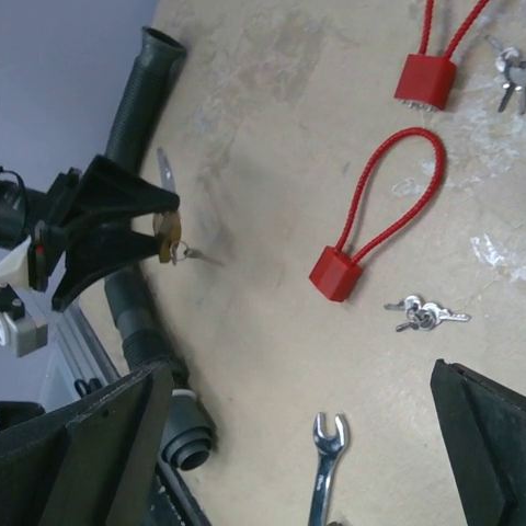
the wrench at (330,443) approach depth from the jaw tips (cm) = 7.0
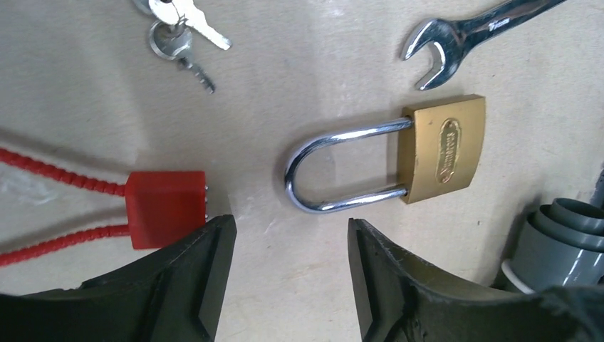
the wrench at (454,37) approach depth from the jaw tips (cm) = 7.0
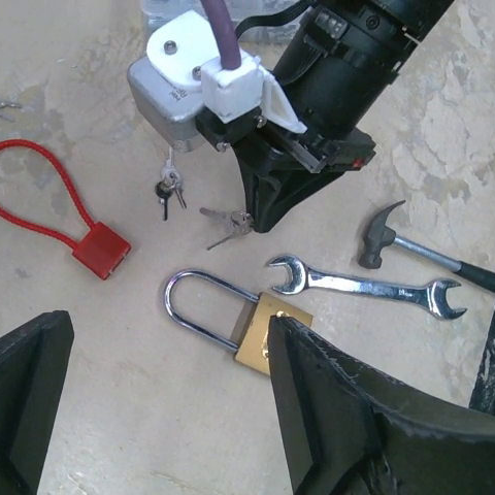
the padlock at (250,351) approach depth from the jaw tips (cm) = 8.4
